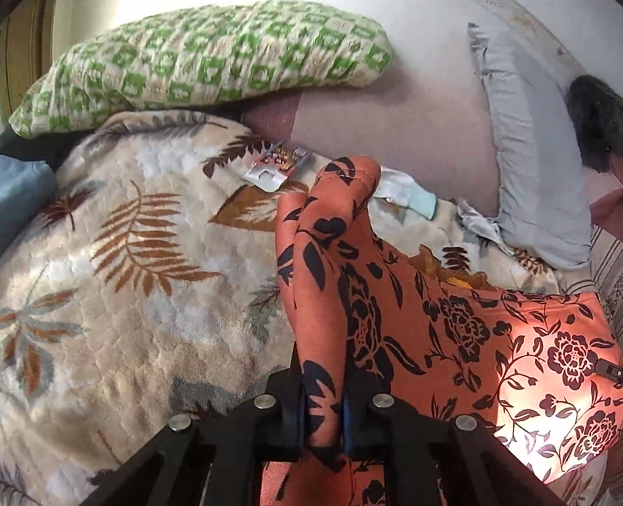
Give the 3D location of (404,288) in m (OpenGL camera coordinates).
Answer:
(0.067, -0.025, -0.188)

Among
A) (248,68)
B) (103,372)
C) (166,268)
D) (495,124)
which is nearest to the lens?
(103,372)

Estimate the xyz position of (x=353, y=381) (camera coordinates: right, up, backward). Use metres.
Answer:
(0.015, -0.045, -0.088)

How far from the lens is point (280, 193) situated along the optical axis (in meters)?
0.375

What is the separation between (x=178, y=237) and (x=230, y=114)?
0.264 meters

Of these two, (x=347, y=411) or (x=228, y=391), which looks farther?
(x=228, y=391)

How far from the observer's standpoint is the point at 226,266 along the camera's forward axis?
27.5 cm

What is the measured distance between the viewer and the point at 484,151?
447 mm

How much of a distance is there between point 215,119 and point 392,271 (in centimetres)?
37.0

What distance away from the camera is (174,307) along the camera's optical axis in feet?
0.751

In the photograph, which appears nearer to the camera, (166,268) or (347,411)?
(347,411)

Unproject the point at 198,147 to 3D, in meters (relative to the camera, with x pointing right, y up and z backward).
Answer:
(-0.174, 0.167, -0.376)

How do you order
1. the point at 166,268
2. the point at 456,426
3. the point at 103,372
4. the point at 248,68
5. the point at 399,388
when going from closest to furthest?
the point at 456,426 < the point at 399,388 < the point at 103,372 < the point at 166,268 < the point at 248,68

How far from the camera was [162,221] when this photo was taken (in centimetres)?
28.6

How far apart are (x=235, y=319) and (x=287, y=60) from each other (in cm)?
35.1

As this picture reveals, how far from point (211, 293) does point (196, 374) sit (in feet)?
0.265

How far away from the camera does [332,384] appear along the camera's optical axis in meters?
0.082

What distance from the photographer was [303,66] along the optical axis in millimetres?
334

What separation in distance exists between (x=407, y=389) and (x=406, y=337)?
0.115 ft

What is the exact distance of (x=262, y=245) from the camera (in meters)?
0.307

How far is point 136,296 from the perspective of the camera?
0.221 metres

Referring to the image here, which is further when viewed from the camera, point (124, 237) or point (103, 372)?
point (124, 237)

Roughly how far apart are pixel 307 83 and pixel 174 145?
0.226 metres
